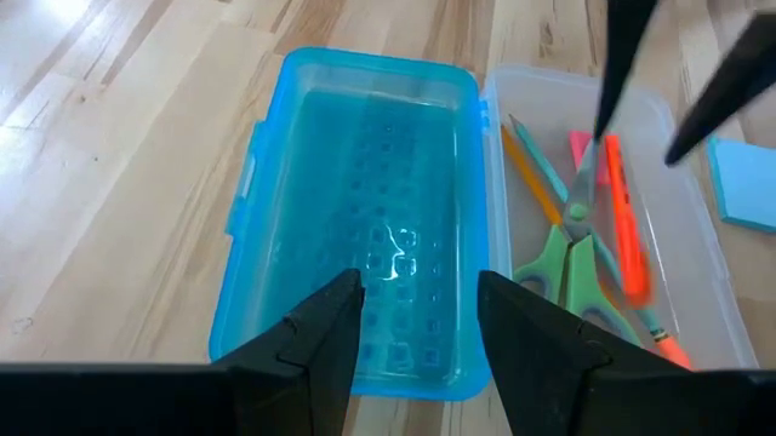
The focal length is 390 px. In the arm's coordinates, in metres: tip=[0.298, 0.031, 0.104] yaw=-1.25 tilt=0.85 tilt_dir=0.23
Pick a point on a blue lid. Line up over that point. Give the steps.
Blue lid: pixel (359, 198)
Going straight down, the gripper lands at: (387, 361)
Offset right in the picture ≈ -0.020 m
Offset up in the picture ≈ 0.102 m
Picture right, in the arm's axes = (cos(yaw), sin(yaw)) = (cos(-1.25), sin(-1.25)) = (0.315, -0.949)
Picture up, in the arm's axes = (-sin(yaw), cos(yaw)) = (0.949, 0.315)
Move = offset right * picture right + offset up * picture up = -0.020 * (0.315, -0.949) + 0.102 * (0.949, 0.315) = (0.090, 0.051) m
Target = tip + move = (0.298, 0.031) + (0.090, 0.051) = (0.388, 0.082) m
Length of the move = sqrt(0.090^2 + 0.051^2) = 0.103 m
Lined up before moving (within 0.02 m)? 0.103 >= 0.02, so no
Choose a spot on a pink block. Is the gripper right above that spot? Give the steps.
Pink block: pixel (577, 137)
Going straight down, the gripper lands at: (387, 361)
Offset right in the picture ≈ 0.142 m
Offset up in the picture ≈ 0.161 m
Picture right, in the arm's axes = (cos(yaw), sin(yaw)) = (cos(-1.25), sin(-1.25)) = (0.315, -0.949)
Picture up, in the arm's axes = (-sin(yaw), cos(yaw)) = (0.949, 0.315)
Move = offset right * picture right + offset up * picture up = 0.142 * (0.315, -0.949) + 0.161 * (0.949, 0.315) = (0.198, -0.084) m
Target = tip + move = (0.298, 0.031) + (0.198, -0.084) = (0.496, -0.053) m
Length of the move = sqrt(0.198^2 + (-0.084)^2) = 0.215 m
Lined up (within 0.02 m)? 0.215 >= 0.02, so no
